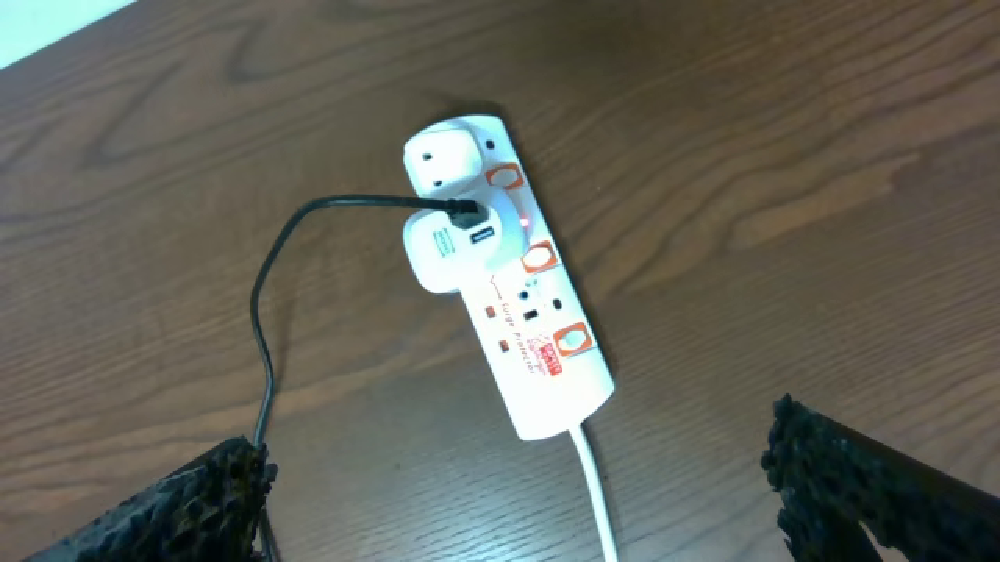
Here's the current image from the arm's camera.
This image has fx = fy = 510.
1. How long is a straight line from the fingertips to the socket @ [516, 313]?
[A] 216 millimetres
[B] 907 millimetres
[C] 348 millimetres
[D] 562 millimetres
[A]
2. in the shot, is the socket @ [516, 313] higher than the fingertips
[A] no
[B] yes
[B]
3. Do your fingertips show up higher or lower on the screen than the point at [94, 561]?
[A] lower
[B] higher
[B]
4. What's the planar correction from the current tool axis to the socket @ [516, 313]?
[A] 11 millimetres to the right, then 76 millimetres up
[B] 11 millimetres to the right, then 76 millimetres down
[B]
